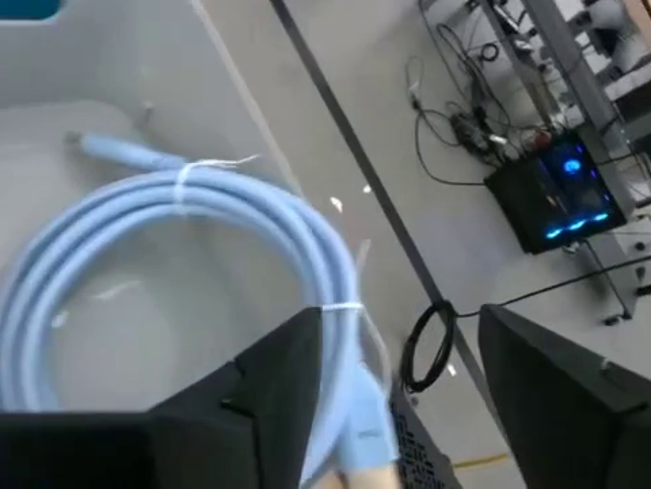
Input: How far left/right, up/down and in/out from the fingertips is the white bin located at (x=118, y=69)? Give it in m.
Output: left by 0.117, then up by 0.061, then forward by 0.113
